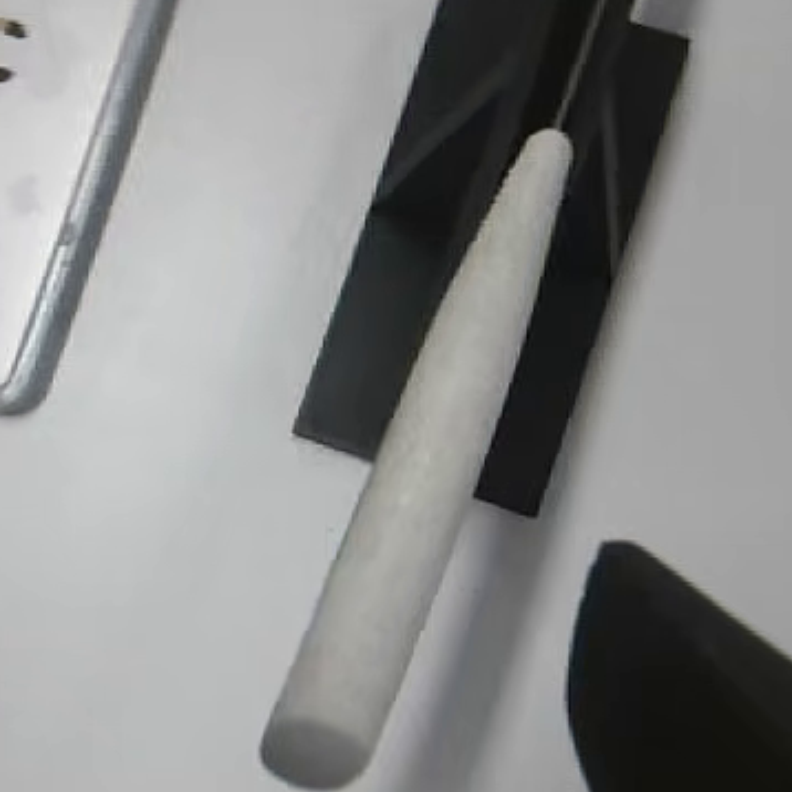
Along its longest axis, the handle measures 130 mm.
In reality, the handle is 18 mm wide.
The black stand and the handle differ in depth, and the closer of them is the handle.
